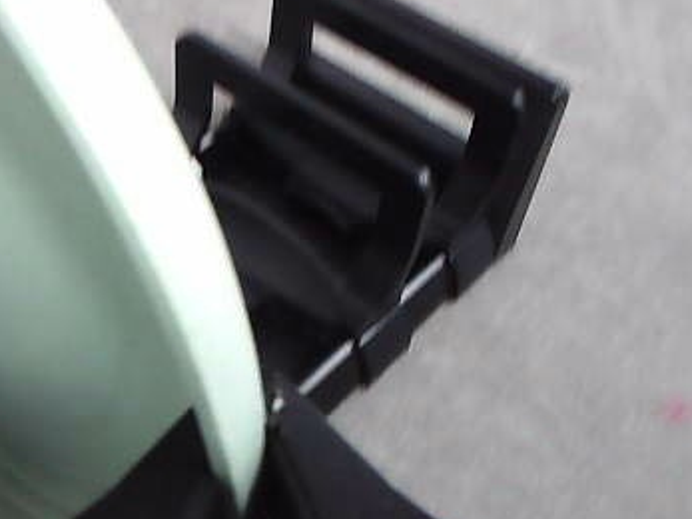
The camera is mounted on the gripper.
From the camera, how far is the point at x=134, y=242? 0.085m
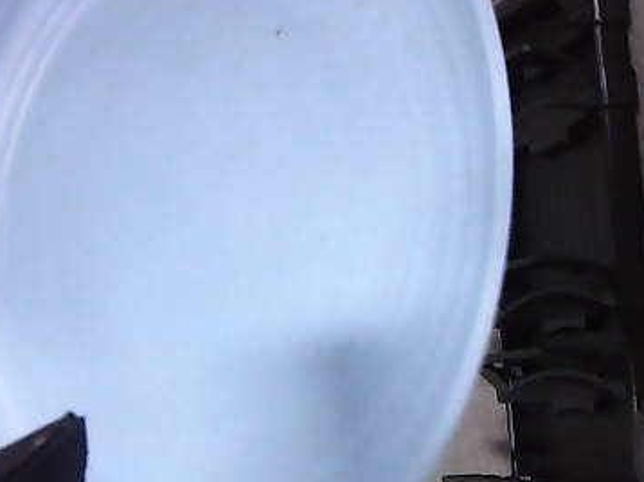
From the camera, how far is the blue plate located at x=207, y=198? 0.229m
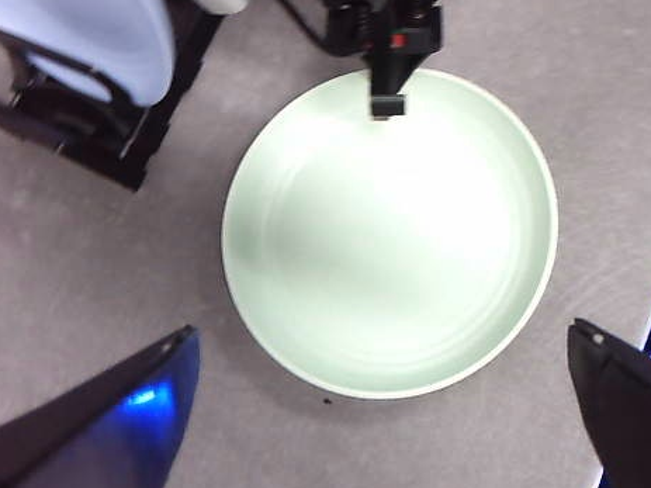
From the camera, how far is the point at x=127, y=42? 0.423m
